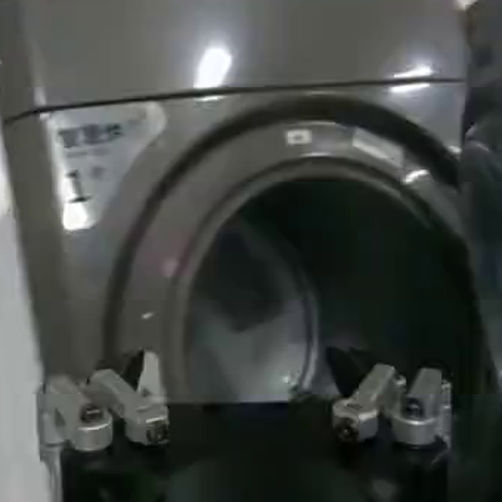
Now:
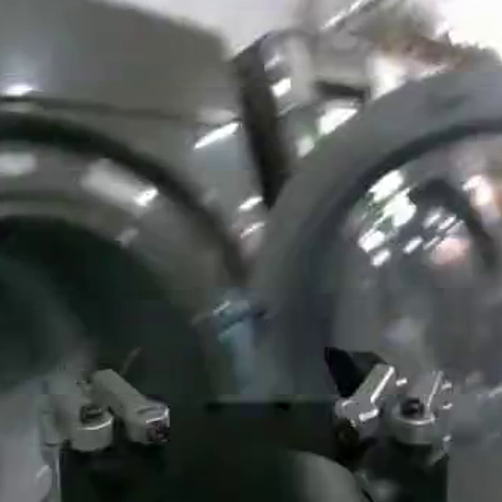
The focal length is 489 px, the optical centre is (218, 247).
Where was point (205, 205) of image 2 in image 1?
[445, 159]
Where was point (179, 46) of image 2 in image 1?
[406, 18]
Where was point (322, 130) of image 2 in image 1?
out of view
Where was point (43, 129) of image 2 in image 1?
[316, 110]
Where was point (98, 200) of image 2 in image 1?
[359, 162]
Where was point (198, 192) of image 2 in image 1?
[438, 148]
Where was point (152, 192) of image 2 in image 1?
[401, 152]
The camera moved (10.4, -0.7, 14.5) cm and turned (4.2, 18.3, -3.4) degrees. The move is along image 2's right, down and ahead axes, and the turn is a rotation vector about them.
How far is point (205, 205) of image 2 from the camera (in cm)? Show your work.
Same point in image 1: (445, 159)
Lens distortion: small
With the camera's turn undone = (445, 159) rotated by (-4.2, -18.3, 3.4) degrees = (277, 210)
Shift in x = 277 - 205 = 72 px
Pixels from centre = 277 - 218 = 59 px
Depth = (focal length · move right - pixels from centre · move ahead) / shift = (489 · 10.4 - 59 · 14.5) / 72 = (5085.6 - 855.5) / 72 = 4230.1 / 72 = 58.8 cm
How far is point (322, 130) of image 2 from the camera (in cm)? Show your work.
Same point in image 1: out of view, so can't triangulate
Depth by eye ≈ 78.5 cm
